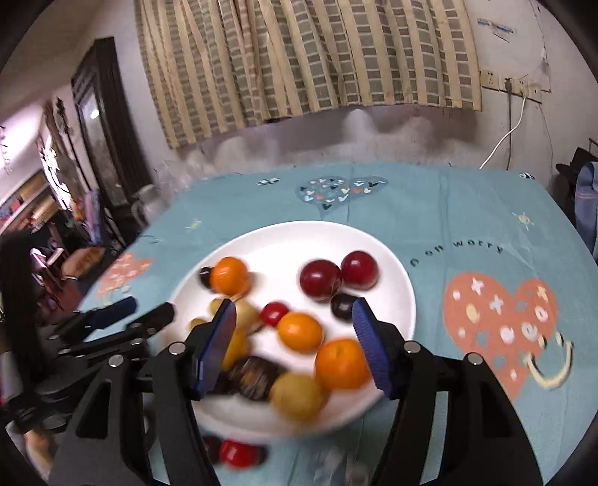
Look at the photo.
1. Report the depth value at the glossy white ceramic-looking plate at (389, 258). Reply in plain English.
The glossy white ceramic-looking plate at (389, 258) sits about 8.6 in away.
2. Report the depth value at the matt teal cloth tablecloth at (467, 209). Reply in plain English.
The matt teal cloth tablecloth at (467, 209) sits about 10.7 in away.
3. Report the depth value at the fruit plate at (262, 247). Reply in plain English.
The fruit plate at (262, 247) sits about 11.9 in away.
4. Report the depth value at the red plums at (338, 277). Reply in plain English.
The red plums at (338, 277) sits about 8.1 in away.
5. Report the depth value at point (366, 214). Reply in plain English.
Point (366, 214) sits about 12.7 in away.
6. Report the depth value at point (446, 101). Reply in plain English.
Point (446, 101) sits about 20.8 in away.
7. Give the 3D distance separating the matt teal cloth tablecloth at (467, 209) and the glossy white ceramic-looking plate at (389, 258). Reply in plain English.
About 7.3 in apart.
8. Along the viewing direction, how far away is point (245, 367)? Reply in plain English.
That's 6.2 in.
